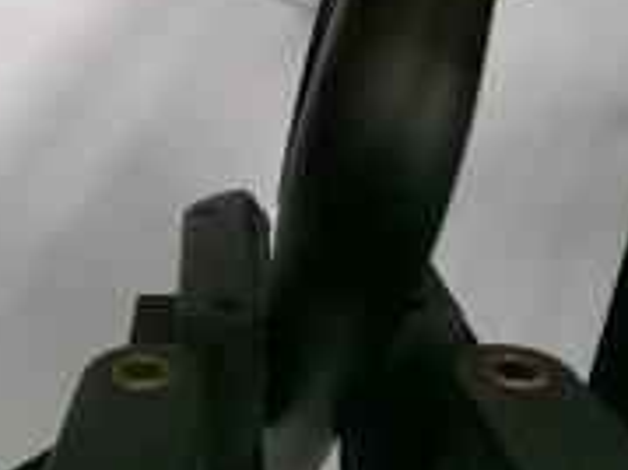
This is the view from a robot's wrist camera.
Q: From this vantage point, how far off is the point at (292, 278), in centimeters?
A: 7.3cm
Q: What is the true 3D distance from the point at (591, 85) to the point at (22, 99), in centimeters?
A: 23.6cm
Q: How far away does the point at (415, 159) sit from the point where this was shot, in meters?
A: 0.062m
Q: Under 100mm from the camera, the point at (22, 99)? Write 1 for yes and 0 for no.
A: 0
